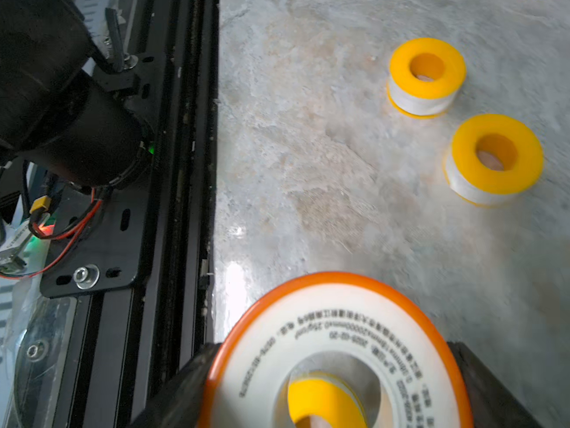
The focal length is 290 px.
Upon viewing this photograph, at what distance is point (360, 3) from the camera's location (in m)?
0.267

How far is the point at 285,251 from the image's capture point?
0.696 feet

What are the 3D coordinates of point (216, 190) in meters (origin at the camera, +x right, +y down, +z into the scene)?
(-0.051, -0.018, 0.240)

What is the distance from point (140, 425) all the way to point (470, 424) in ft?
0.243

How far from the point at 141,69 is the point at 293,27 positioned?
14.4 cm

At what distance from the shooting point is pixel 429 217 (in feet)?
0.642

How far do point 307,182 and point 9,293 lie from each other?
22.2 cm

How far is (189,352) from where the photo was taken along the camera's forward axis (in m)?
0.209

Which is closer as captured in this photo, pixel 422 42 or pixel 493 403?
pixel 493 403

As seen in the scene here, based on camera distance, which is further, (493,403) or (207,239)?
(207,239)

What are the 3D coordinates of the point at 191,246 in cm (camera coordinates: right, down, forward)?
(-6.6, 2.1, 23.1)

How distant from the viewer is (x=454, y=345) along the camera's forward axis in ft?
0.301

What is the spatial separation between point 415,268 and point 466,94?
14.2 cm

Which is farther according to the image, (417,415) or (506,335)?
(506,335)

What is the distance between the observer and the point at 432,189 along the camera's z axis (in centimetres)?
20.1

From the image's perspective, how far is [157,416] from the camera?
0.073 m

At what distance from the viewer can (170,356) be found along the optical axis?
0.211 meters

